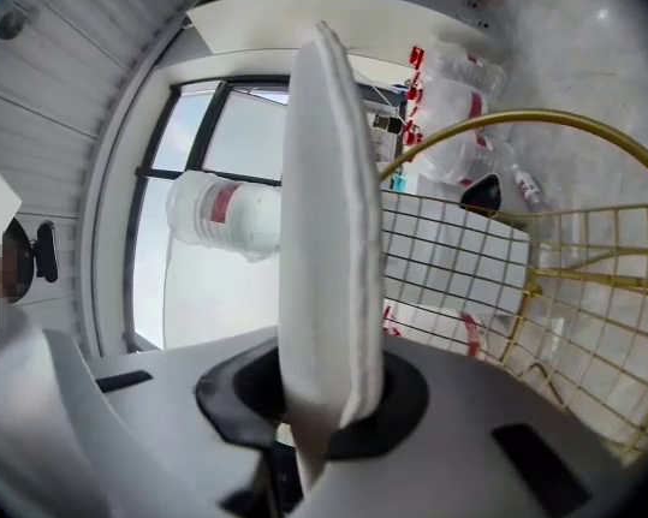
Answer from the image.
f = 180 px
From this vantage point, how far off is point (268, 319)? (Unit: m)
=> 1.190 m
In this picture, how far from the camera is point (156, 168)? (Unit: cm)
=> 111.0 cm
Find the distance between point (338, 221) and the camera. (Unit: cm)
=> 6.2 cm
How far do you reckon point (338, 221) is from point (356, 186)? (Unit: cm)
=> 1.4 cm
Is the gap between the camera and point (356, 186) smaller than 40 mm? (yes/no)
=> No
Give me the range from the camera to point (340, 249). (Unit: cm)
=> 6.3 cm
